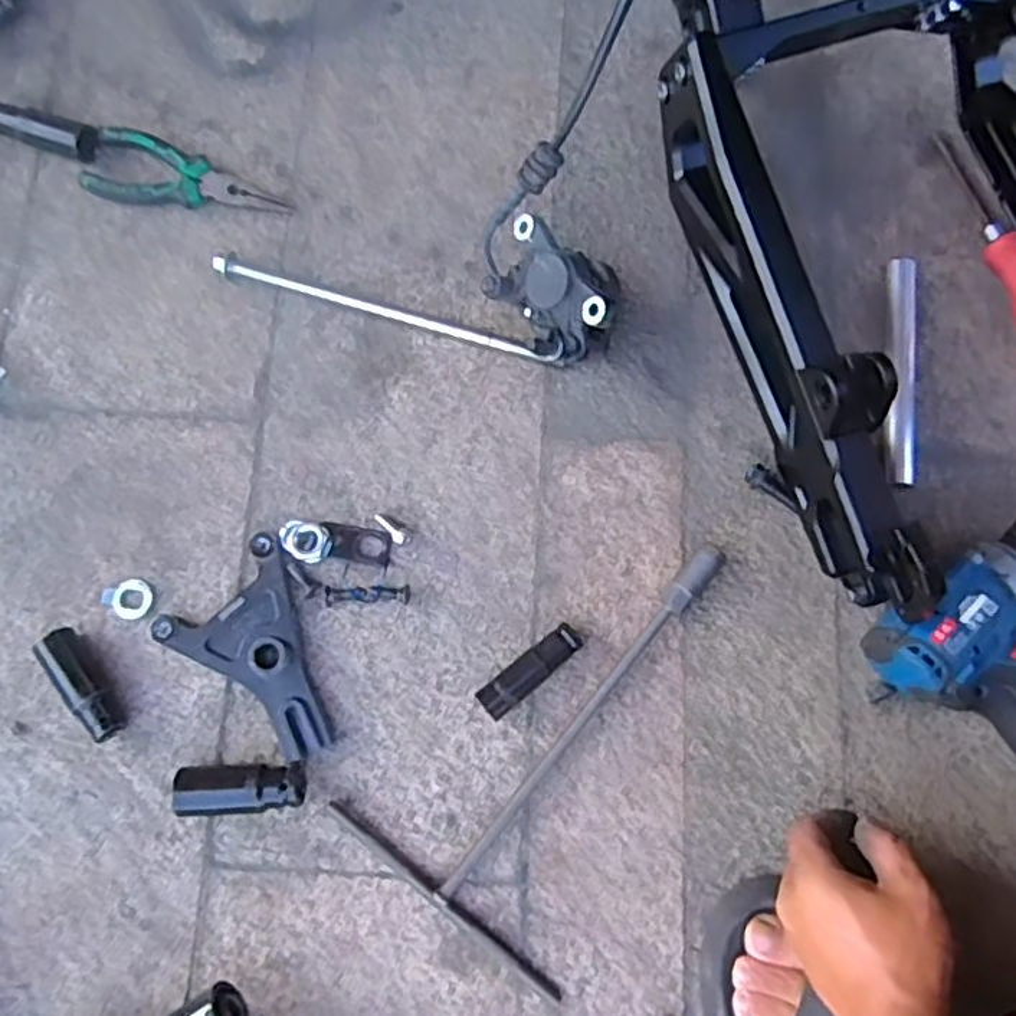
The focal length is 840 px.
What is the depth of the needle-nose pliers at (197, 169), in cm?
63.0
